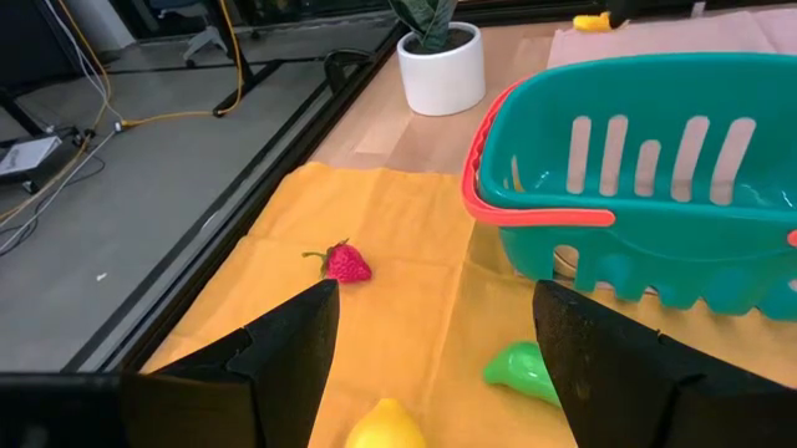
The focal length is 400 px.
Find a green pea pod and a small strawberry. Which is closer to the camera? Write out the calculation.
Green pea pod: pixel (516, 368), depth ~ 22.1 cm
Small strawberry: pixel (344, 266), depth ~ 30.5 cm
Depths: 22.1 < 30.5
Closer to the camera: green pea pod
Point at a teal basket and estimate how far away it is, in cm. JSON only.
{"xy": [676, 122], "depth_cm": 29.2}
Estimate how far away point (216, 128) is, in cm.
245.5
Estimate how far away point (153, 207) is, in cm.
199.0
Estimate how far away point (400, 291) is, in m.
0.299
